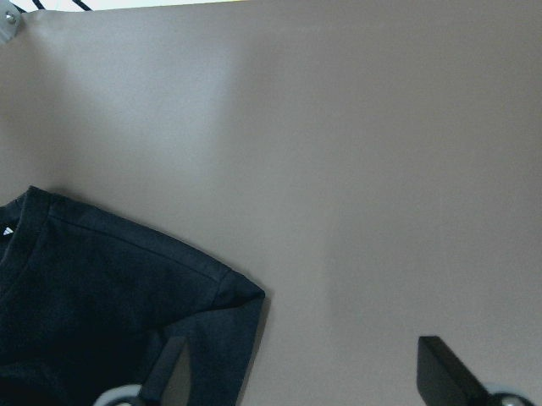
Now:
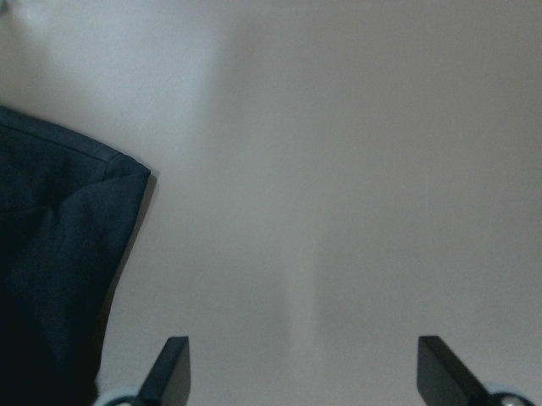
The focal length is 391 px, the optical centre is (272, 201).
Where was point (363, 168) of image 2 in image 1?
[379, 188]
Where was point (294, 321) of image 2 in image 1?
[314, 339]
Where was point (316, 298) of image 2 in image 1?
[335, 316]
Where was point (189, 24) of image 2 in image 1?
[205, 43]
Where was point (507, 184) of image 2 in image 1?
[518, 204]
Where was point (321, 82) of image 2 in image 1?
[336, 102]
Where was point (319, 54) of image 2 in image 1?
[334, 74]
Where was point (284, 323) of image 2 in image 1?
[305, 340]
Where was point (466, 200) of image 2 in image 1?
[478, 219]
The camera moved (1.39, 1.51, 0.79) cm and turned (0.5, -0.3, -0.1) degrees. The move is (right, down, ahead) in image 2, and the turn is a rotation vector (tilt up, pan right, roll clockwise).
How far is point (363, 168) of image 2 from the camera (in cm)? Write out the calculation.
In image 1: (379, 188)
Lens distortion: small
Without the rotation = (379, 188) rotated by (-0.5, 0.3, 0.1) degrees = (381, 192)
Parallax in y = 192 - 168 = 24 px
Pixels from centre = 192 - 201 = -9 px
Depth = (focal length * move down - pixels from centre * move ahead) / parallax = (391 * 1.51 - (-9) * 0.79) / 24 = (590.41 - (-7.11)) / 24 = 597.52 / 24 = 24.9 cm
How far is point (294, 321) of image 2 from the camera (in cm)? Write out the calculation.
In image 1: (314, 339)
Lens distortion: small
Without the rotation = (314, 339) rotated by (-0.5, 0.3, 0.1) degrees = (316, 343)
Parallax in x = 316 - 294 = 22 px
Pixels from centre = 316 - 272 = 44 px
Depth = (focal length * move right - pixels from centre * move ahead) / parallax = (391 * 1.39 - 44 * 0.79) / 22 = (543.49 - 34.76) / 22 = 508.73 / 22 = 23.1 cm
